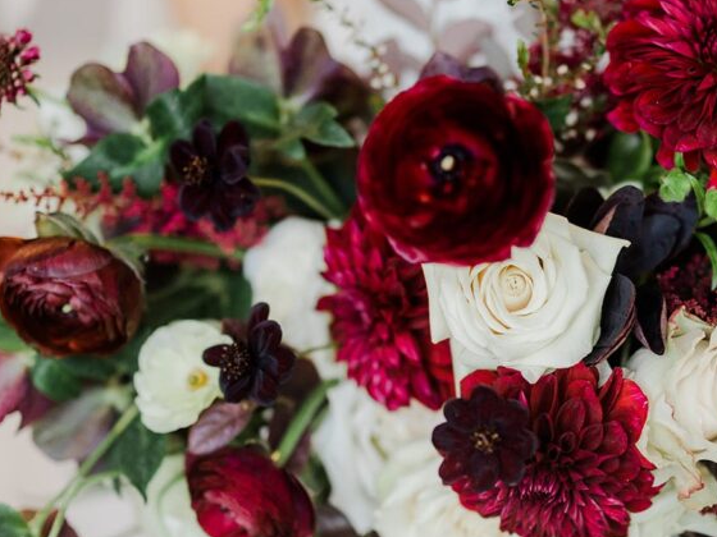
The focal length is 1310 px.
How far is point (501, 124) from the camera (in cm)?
46.1
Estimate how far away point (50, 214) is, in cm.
54.0
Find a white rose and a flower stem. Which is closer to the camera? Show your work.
White rose: pixel (526, 302), depth ≈ 47.2 cm
Flower stem: pixel (74, 487), depth ≈ 56.8 cm
Compare the depths: 47.2 < 56.8
Answer: white rose
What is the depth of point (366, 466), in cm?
57.7
